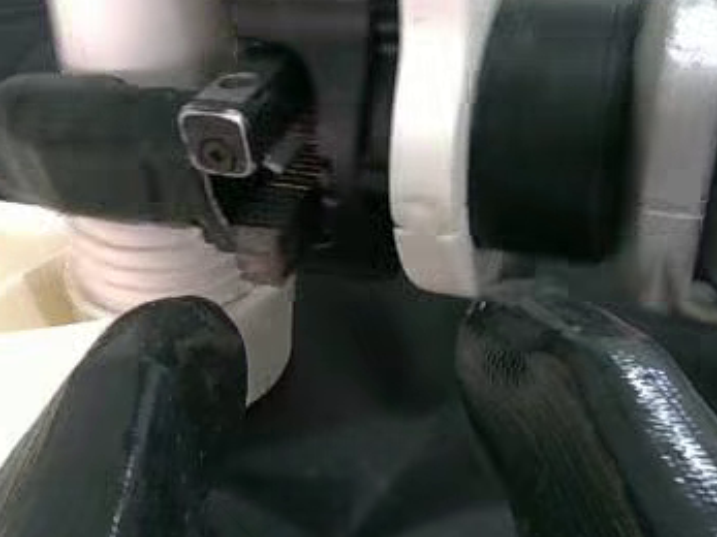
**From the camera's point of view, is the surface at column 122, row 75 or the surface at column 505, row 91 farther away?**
The surface at column 122, row 75.

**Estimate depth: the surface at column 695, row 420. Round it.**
About 7 centimeters.

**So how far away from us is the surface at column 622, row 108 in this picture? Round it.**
About 11 centimeters.

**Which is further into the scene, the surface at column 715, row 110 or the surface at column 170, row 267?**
The surface at column 170, row 267.

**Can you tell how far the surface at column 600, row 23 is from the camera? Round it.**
About 12 centimeters.

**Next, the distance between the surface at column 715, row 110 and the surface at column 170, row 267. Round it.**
About 11 centimeters.

